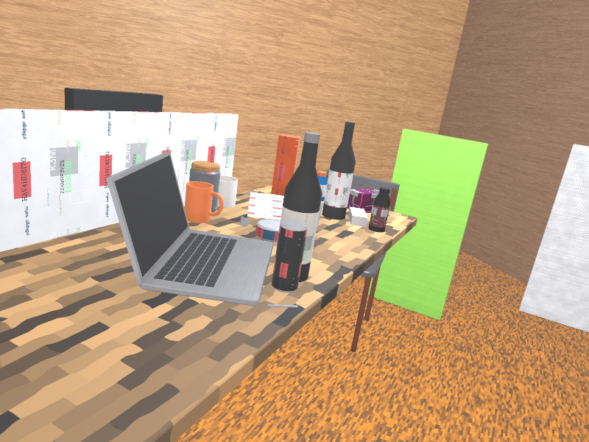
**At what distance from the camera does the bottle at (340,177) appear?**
1.37 m

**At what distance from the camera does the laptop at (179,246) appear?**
0.98 m

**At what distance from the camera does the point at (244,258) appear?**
0.97 m

